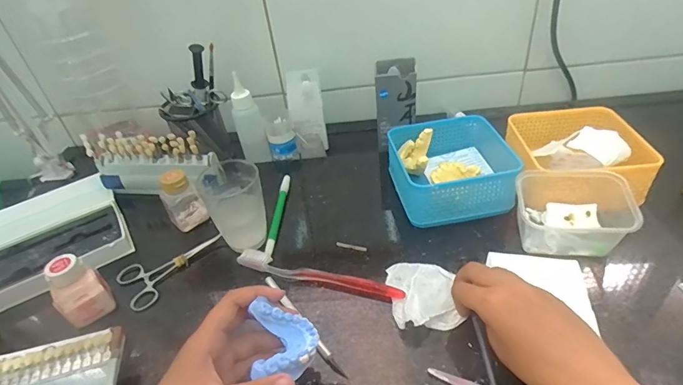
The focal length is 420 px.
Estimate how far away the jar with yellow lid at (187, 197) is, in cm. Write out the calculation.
Edge pixels: (164, 172), (196, 226)
Actual size across the line of sight ≈ 7.9 cm
Size in the image = √((196 - 164)² + (226 - 172)²) = 63 px
Distance = focal length × actual size / size in the image = 420 × 7.9 / 63 = 52.7 cm
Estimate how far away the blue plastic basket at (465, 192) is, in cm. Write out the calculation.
Edge pixels: (388, 169), (522, 169)
Actual size across the line of sight ≈ 16.9 cm
Size in the image = 522 - 388 = 134 px
Distance = focal length × actual size / size in the image = 420 × 16.9 / 134 = 53.0 cm
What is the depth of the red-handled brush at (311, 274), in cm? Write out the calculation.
Edge pixels: (239, 256), (403, 299)
Actual size across the line of sight ≈ 18.2 cm
Size in the image = √((403 - 239)² + (299 - 256)²) = 170 px
Distance = focal length × actual size / size in the image = 420 × 18.2 / 170 = 45.0 cm
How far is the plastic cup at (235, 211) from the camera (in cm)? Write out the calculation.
Edge pixels: (235, 159), (236, 252)
Actual size across the line of sight ≈ 10.8 cm
Size in the image = √((236 - 235)² + (252 - 159)²) = 93 px
Distance = focal length × actual size / size in the image = 420 × 10.8 / 93 = 48.8 cm
